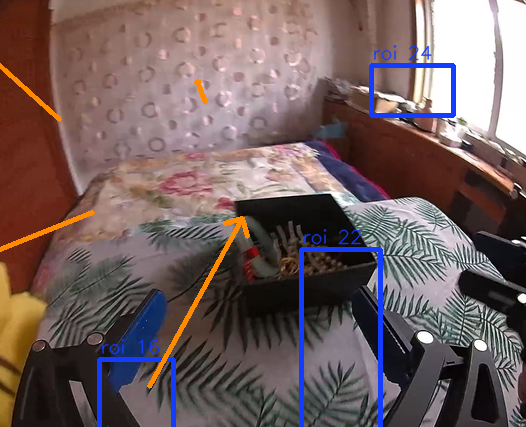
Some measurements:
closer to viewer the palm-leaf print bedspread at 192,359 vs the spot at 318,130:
the palm-leaf print bedspread at 192,359
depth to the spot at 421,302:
21.0 cm
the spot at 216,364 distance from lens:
16.8 cm
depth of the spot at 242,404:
13.9 cm
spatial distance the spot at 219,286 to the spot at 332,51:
235.2 cm
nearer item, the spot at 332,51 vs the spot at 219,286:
the spot at 219,286
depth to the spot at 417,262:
26.2 cm
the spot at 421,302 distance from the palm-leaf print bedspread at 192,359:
25.7 cm
